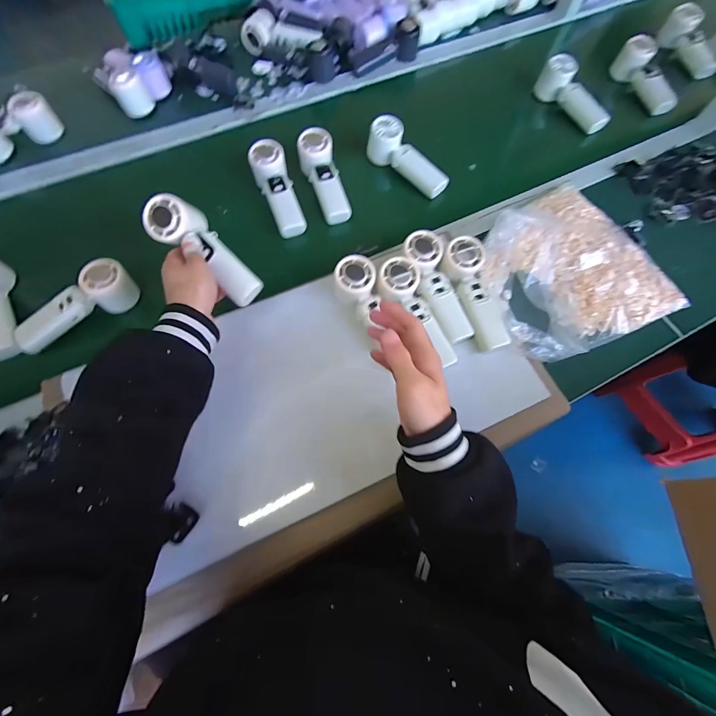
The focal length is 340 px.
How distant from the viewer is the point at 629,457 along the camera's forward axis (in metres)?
1.076

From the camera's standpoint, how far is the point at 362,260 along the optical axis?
1.536 ft

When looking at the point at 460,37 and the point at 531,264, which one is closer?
the point at 531,264

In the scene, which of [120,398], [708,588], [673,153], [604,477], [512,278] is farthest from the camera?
[604,477]

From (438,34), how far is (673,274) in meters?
0.682

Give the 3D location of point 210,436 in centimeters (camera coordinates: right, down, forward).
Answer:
(-18.7, 9.9, 43.0)

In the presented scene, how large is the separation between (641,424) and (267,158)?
4.180ft

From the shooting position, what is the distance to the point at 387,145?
0.597 meters

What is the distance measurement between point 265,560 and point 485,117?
1.226 meters

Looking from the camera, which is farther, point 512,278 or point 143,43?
point 143,43

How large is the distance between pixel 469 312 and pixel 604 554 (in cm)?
100.1

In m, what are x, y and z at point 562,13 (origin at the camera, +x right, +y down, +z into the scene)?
(0.479, -0.809, 0.795)

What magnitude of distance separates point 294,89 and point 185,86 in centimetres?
22.3

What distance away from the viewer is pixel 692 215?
0.576 m

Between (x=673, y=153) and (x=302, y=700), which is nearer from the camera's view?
(x=302, y=700)

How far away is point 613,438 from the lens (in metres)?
1.089

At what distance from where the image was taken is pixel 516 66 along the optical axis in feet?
2.959

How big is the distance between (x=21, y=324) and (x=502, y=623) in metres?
0.670

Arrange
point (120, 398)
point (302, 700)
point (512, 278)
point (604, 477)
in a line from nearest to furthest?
point (302, 700), point (120, 398), point (512, 278), point (604, 477)

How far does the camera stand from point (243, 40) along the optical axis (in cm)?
72.3

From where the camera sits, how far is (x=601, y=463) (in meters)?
1.077

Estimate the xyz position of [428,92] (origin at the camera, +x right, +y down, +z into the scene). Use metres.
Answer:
(0.200, -0.753, 0.960)

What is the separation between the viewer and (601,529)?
1023 mm
